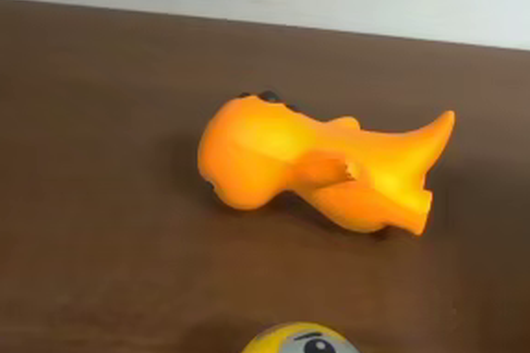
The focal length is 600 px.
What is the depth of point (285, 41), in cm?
58.6
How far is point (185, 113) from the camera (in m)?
0.458
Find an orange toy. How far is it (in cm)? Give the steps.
Position in the image: (353, 170)
Endpoints: (200, 150), (426, 173)
Apparent size = sqrt((426 - 200)^2 + (173 - 150)^2) = 227 px
Actual size ≈ 12.8 cm
Depth = focal length * actual size / apparent size = 600 * 12.8 / 227 = 33.8 cm
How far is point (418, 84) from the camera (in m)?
0.535
